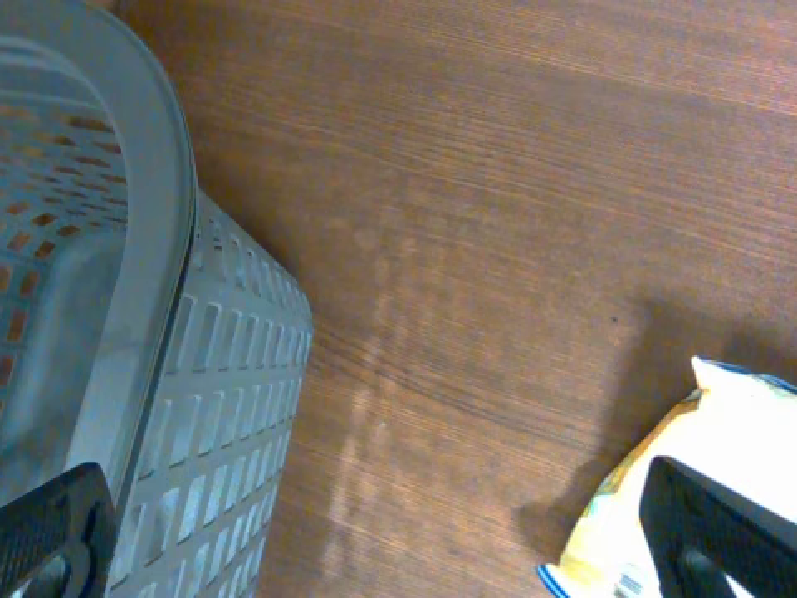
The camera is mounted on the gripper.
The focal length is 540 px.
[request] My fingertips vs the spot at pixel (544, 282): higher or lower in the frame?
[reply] Lower.
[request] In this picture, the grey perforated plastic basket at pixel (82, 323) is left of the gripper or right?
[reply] Left.
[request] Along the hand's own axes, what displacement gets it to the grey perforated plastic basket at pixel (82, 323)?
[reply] Left: 24.3 centimetres, down: 13.6 centimetres, forward: 31.1 centimetres.
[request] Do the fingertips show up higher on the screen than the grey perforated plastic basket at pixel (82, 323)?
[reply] No.
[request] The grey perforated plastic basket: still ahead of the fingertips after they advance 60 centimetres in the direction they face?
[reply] No.
